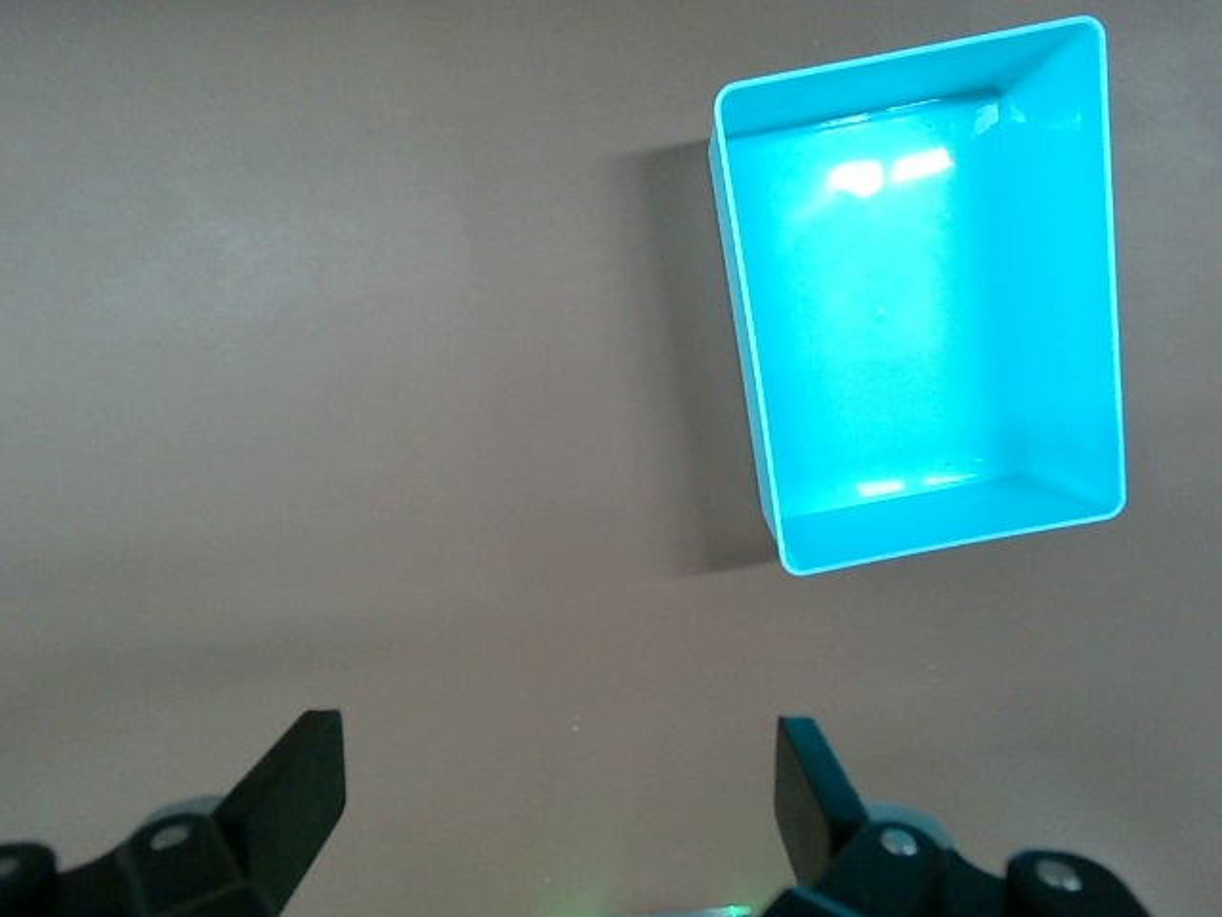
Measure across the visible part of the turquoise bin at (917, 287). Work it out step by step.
Physical size ≈ 33.0 cm
Opposite edges: (899, 51), (973, 541)
Size in pixels = √((973 − 899)² + (541 − 51)²) = 496 px
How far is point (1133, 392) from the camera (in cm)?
59.6
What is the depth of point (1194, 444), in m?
0.60
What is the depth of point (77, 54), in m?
0.53
